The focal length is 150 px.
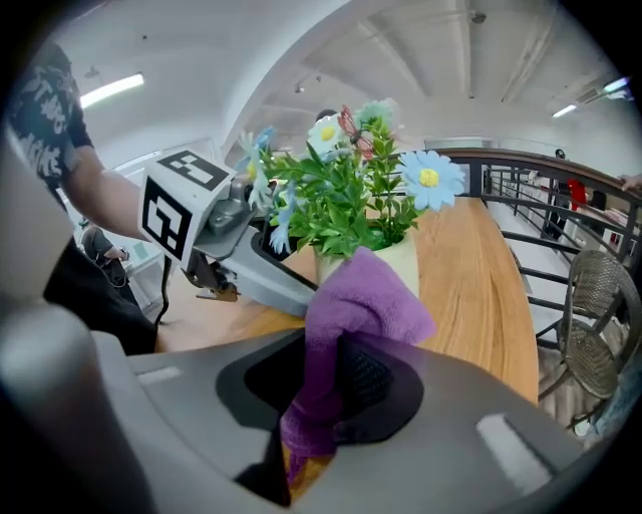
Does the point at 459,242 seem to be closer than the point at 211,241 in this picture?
No

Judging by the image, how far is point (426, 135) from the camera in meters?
4.041

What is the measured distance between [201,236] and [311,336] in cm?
13.1

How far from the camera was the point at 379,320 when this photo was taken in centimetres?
9.7

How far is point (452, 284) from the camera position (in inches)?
5.92

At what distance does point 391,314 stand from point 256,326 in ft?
0.499

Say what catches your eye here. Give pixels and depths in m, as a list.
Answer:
- cloth [355, 312]: 0.096 m

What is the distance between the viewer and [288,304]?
0.123 metres

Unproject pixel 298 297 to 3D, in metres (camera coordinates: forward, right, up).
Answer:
(0.118, -0.020, -0.035)

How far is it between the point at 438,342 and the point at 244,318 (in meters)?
0.219

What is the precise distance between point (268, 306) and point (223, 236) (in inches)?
4.51

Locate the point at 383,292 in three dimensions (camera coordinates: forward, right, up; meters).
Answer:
(0.099, 0.042, -0.027)

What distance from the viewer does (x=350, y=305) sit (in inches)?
3.83

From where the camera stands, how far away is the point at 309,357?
91 mm

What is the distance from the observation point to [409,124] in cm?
403.3

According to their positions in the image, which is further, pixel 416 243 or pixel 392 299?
pixel 416 243

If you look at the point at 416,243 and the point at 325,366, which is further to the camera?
the point at 416,243

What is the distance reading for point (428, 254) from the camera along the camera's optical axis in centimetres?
21.6
